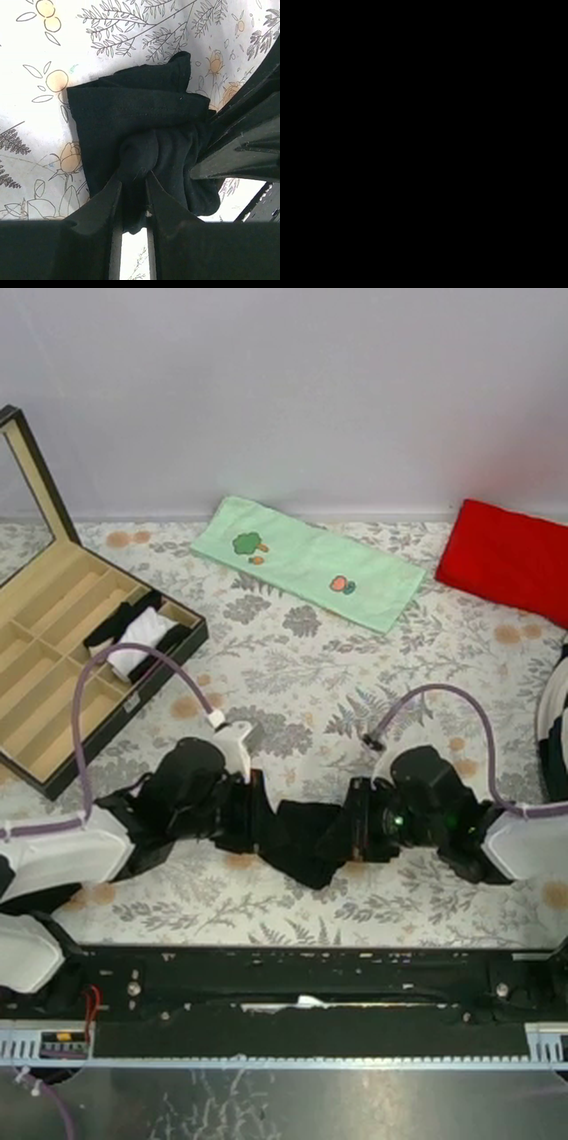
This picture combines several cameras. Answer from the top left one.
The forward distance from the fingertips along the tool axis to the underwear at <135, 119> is 22 mm.
